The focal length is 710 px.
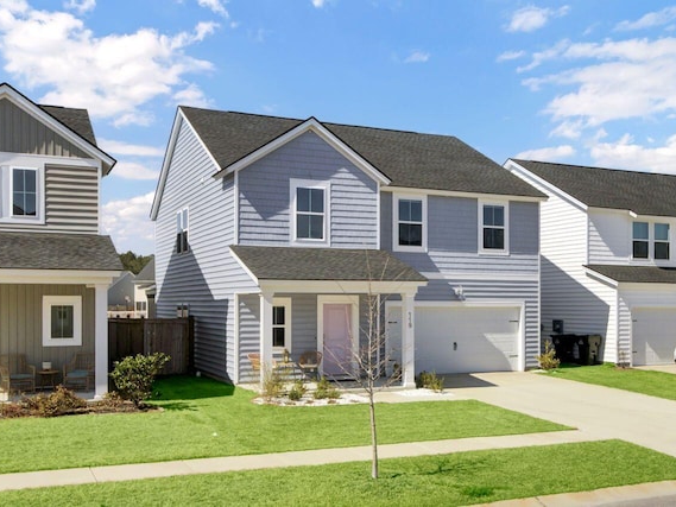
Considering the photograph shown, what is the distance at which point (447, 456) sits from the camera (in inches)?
455

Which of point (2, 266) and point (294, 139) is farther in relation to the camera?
point (294, 139)

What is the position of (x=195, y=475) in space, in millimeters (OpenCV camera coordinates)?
(-2029, 3162, 10141)

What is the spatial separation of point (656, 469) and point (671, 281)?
1659cm

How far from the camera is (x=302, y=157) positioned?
20.6 metres

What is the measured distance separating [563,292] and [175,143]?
15.6 m

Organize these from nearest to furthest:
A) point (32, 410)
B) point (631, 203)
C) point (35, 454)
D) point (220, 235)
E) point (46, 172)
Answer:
point (35, 454)
point (32, 410)
point (46, 172)
point (220, 235)
point (631, 203)

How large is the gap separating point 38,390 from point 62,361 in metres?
0.85

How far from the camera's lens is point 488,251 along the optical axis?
23.4 meters

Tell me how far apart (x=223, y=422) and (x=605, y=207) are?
58.0 ft

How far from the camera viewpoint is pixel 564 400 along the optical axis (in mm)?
18035

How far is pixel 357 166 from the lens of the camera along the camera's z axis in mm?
21074

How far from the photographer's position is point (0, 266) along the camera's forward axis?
1531 cm

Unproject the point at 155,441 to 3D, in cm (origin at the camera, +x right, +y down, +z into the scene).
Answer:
(-318, 327, 1240)

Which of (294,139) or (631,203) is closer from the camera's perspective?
(294,139)

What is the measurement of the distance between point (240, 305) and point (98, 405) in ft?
16.8

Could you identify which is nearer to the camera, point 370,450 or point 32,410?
point 370,450

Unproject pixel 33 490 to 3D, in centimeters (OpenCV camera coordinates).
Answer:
(-393, 307, 923)

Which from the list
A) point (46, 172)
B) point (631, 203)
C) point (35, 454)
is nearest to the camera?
point (35, 454)

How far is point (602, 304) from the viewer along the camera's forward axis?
25600 millimetres

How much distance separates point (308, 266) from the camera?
1888 centimetres

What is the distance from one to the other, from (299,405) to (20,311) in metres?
7.26

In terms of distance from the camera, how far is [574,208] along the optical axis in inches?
1049
